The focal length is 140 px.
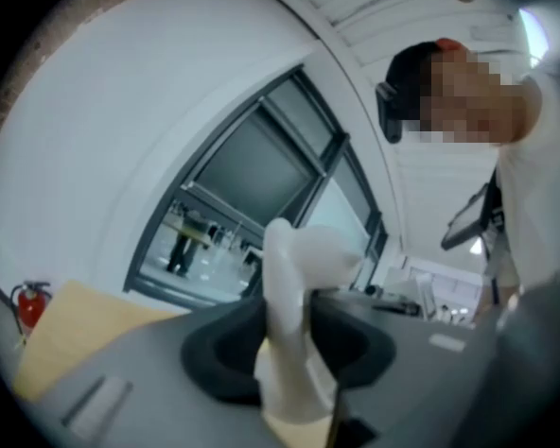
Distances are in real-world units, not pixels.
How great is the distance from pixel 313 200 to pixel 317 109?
1062 millimetres

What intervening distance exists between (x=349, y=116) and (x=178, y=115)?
1.581 meters

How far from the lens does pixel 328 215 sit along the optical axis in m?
1.505

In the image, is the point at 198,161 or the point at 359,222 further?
the point at 359,222

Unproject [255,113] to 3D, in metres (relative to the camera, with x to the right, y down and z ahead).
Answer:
(-0.197, -0.863, 0.959)

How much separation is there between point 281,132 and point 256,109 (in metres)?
0.272

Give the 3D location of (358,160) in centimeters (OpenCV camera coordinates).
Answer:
(100.3, -84.0, 161.9)

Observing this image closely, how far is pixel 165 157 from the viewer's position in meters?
0.441

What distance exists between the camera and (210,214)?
80.6cm

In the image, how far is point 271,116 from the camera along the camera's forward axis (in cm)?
94.1

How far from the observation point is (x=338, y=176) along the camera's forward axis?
1.582 metres

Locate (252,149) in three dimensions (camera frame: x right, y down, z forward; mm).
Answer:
(-231, -607, 1088)

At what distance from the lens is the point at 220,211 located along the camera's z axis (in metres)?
0.833

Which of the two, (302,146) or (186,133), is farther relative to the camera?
(302,146)

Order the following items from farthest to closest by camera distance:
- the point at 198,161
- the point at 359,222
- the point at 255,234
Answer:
1. the point at 359,222
2. the point at 255,234
3. the point at 198,161

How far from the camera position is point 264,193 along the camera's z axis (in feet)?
4.067

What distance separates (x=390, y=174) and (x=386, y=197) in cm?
43.0

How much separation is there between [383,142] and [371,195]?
85.1 centimetres

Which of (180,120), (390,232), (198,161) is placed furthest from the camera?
(390,232)

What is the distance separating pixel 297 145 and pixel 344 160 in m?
0.839

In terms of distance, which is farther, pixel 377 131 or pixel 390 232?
pixel 390 232

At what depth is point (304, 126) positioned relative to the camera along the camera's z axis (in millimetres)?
1311

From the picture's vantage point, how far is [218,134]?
740 mm
